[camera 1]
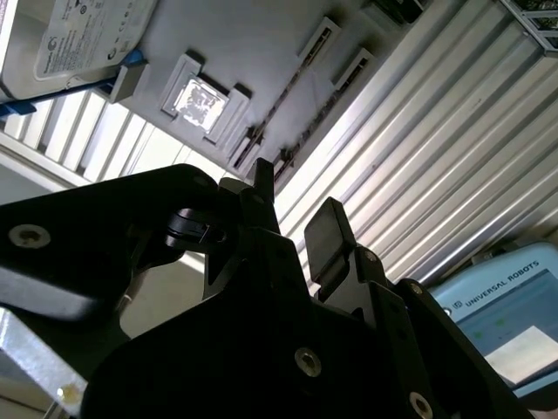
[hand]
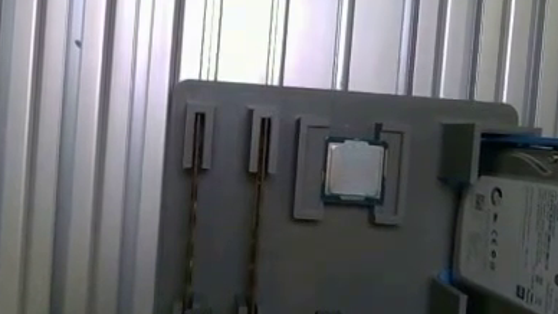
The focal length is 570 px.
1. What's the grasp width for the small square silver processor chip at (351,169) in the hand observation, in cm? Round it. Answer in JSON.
{"value_cm": 3}
